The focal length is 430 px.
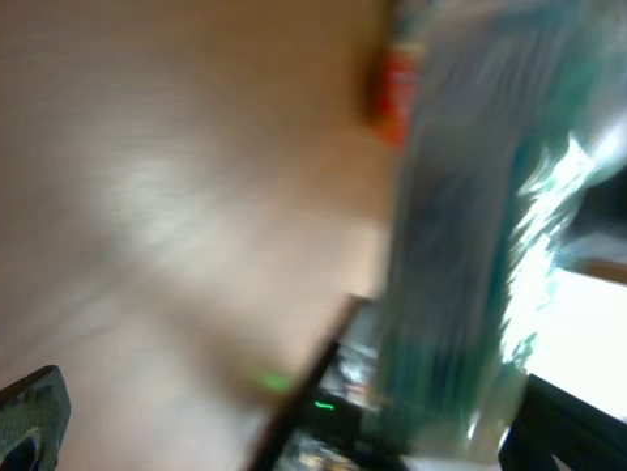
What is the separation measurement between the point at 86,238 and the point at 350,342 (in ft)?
1.612

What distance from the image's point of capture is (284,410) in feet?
1.659

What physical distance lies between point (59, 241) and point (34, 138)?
0.165 feet

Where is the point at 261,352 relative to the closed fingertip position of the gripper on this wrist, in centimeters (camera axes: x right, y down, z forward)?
(-4.2, 8.1, 31.9)

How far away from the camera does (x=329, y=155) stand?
1.425 feet

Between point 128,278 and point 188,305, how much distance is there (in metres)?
0.064

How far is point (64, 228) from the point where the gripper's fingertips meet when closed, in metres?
0.155

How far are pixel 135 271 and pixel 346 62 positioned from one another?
29.0cm

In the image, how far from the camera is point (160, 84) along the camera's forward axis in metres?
0.226

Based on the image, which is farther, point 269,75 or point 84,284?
point 269,75

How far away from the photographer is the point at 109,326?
235 mm

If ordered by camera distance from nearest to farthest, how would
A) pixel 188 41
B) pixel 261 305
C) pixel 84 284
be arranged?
pixel 84 284 → pixel 188 41 → pixel 261 305

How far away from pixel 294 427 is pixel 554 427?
0.496 m

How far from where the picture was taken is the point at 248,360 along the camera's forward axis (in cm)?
39.3

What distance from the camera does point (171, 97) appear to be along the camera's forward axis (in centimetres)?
23.4

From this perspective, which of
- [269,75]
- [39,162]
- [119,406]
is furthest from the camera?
[269,75]

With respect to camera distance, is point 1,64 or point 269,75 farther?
point 269,75

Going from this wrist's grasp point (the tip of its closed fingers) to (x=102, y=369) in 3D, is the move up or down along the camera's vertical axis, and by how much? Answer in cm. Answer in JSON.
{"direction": "down", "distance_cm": 4.5}

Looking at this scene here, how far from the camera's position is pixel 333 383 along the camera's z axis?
574 millimetres

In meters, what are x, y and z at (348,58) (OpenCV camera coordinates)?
(0.033, -0.172, 0.416)

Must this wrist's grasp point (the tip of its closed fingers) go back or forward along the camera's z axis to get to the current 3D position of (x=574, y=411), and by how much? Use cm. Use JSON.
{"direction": "back", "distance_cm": 2.1}

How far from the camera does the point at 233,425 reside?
1.315 feet

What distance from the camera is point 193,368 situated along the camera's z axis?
320mm

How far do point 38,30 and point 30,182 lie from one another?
0.207 ft

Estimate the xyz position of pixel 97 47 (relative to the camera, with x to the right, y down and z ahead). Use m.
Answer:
(-0.100, -0.087, 0.189)

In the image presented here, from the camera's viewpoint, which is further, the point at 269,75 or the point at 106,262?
the point at 269,75

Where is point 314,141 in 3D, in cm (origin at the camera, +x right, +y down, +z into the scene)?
(0.0, -8.7, 39.8)
